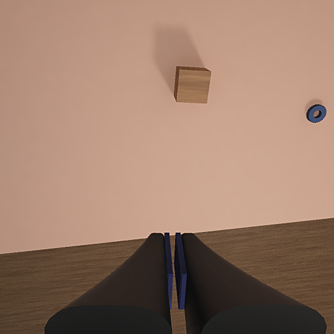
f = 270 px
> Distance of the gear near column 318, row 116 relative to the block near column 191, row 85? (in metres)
0.221 m
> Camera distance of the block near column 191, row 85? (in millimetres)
365 mm
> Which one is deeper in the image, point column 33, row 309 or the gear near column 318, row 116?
Point column 33, row 309
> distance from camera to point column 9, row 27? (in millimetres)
356 mm
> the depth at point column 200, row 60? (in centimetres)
39.3 cm
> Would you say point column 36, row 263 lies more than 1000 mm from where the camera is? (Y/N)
Y
